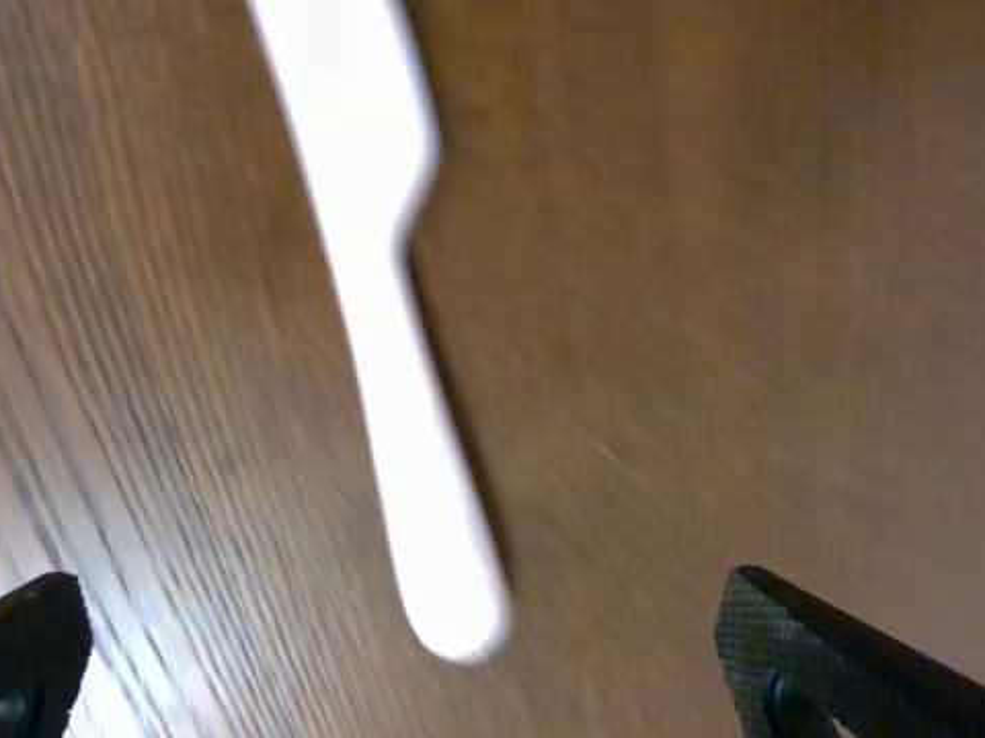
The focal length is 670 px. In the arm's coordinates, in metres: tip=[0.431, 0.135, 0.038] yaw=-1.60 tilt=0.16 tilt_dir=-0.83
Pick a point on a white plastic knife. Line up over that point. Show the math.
White plastic knife: at (339, 48)
Going straight down, the gripper lands at: (379, 460)
Error right in the picture ≈ -0.006 m
Error up in the picture ≈ 0.077 m
Picture right, in the arm's axes = (cos(yaw), sin(yaw)) = (cos(-1.60), sin(-1.60)) = (-0.029, -1.000)
Picture up, in the arm's axes = (-sin(yaw), cos(yaw)) = (1.000, -0.029)
Move = error right * picture right + error up * picture up = -0.006 * (-0.029, -1.000) + 0.077 * (1.000, -0.029) = (0.077, 0.004) m
Goal = tip + move = (0.431, 0.135) + (0.077, 0.004) = (0.508, 0.139) m
Length of the move = sqrt(0.077^2 + 0.004^2) = 0.077 m
Lined up already (within 0.02 m)? 0.077 >= 0.02, so no
